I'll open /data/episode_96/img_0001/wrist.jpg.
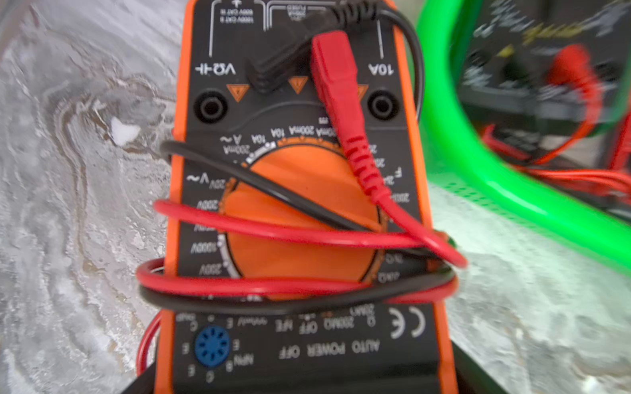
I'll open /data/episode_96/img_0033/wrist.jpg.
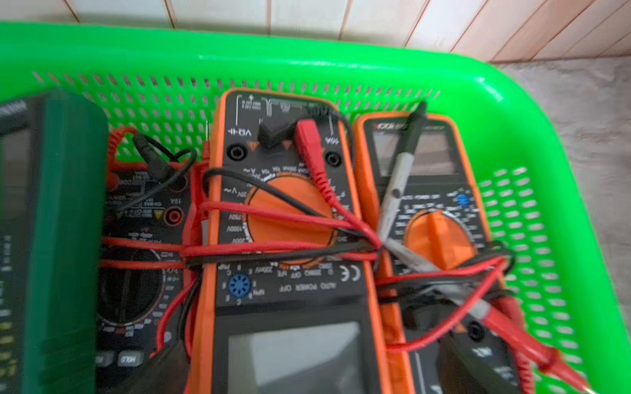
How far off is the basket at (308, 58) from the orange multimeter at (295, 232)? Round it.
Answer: Around 10 centimetres, point to point.
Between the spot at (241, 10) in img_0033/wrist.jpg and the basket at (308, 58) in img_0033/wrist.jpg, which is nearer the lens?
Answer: the basket at (308, 58) in img_0033/wrist.jpg
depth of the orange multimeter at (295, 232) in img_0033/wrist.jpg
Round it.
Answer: Its depth is about 13 centimetres.
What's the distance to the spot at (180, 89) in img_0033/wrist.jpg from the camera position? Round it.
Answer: The depth is 16 centimetres.
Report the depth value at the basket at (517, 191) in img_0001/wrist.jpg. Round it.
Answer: Looks like 11 centimetres.
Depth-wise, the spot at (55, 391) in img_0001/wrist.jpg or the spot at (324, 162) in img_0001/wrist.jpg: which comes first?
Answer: The nearer one is the spot at (324, 162) in img_0001/wrist.jpg.
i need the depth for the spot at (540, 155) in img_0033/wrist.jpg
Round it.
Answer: Roughly 17 centimetres.
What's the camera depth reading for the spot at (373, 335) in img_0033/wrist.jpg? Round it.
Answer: 12 centimetres from the camera.
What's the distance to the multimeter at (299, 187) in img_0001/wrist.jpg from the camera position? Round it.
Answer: About 7 centimetres.
